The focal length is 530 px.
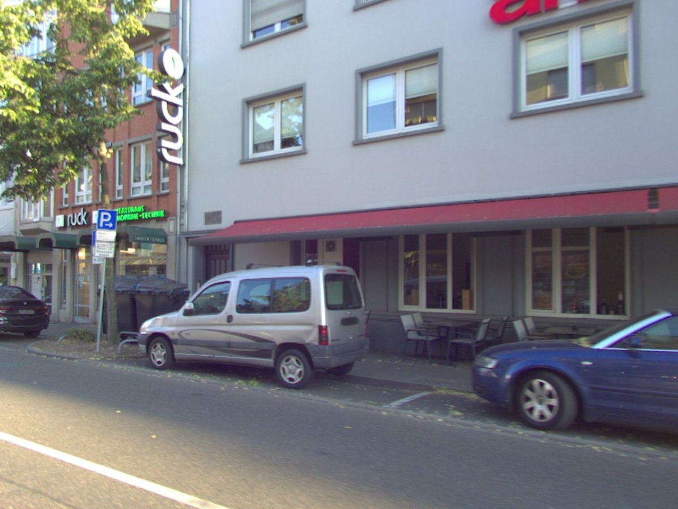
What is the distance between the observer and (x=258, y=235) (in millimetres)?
11218

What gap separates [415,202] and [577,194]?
9.97 ft

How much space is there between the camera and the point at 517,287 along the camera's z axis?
1061cm

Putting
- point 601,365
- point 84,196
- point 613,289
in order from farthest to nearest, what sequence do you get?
1. point 84,196
2. point 613,289
3. point 601,365

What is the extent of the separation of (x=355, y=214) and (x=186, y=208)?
553 cm

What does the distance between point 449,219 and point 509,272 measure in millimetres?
1896

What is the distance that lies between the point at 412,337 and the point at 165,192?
28.0 feet

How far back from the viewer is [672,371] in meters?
5.47

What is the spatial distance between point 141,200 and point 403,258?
8633 millimetres

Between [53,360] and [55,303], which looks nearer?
[53,360]

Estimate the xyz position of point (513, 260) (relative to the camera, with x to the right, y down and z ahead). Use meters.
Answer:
(3.26, 0.11, 10.65)

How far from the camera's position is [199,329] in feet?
27.3

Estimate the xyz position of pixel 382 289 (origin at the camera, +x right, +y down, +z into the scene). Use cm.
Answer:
(92, 76, 1186)

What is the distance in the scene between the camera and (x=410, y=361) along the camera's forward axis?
10532 millimetres

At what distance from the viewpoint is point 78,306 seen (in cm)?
1725

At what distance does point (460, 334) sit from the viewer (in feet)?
36.4

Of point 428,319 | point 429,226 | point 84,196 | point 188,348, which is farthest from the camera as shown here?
point 84,196

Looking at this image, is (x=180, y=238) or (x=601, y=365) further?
(x=180, y=238)

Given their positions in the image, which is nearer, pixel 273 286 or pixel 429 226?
pixel 273 286

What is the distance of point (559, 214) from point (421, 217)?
2.42m

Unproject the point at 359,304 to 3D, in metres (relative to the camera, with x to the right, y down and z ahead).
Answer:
(0.30, 0.76, 8.32)

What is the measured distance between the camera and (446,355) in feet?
36.5

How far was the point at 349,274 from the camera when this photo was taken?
27.2 ft
